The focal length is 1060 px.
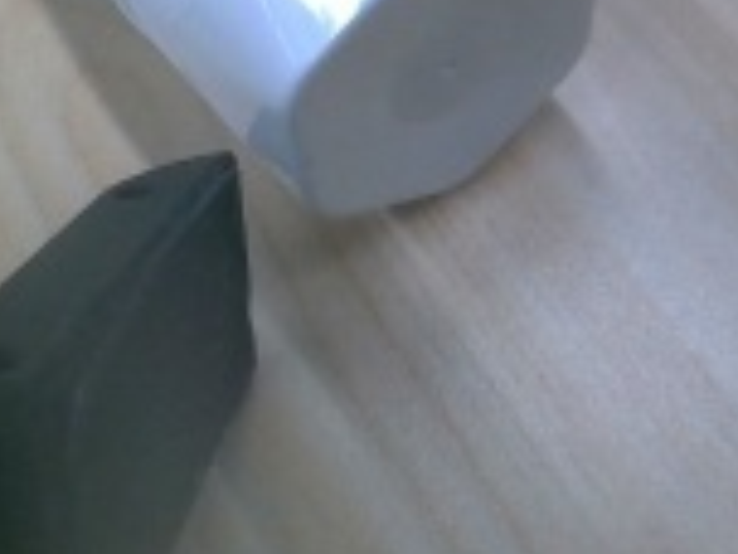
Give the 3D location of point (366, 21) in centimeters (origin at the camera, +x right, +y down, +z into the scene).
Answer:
(0.0, -1.9, 8.0)

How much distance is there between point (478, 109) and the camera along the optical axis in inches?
3.91

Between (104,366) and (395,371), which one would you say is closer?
(104,366)

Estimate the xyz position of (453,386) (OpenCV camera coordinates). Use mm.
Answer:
(9, 11, 107)

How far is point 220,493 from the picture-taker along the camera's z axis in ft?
0.351

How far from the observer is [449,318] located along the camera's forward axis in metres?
0.109

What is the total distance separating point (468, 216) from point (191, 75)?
0.034 m

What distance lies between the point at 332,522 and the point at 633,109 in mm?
54

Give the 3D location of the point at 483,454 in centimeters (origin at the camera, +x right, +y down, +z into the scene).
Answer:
(1.1, 1.7, 10.4)

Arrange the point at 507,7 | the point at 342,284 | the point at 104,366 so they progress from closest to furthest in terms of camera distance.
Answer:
the point at 104,366, the point at 507,7, the point at 342,284

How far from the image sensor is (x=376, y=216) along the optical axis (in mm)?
115

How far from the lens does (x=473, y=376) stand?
0.349ft

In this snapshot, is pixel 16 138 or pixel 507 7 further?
pixel 16 138

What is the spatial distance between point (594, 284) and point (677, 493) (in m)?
0.022

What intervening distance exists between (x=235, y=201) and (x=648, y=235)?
0.044 m

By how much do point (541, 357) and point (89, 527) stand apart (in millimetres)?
51

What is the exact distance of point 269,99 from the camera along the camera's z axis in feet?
0.276

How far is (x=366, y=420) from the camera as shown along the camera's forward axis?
4.20 inches

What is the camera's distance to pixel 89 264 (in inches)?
2.95

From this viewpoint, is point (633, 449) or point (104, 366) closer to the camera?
point (104, 366)

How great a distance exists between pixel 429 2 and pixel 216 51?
0.059 ft

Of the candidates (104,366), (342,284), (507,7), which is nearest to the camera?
(104,366)

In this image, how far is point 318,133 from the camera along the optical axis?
87 millimetres
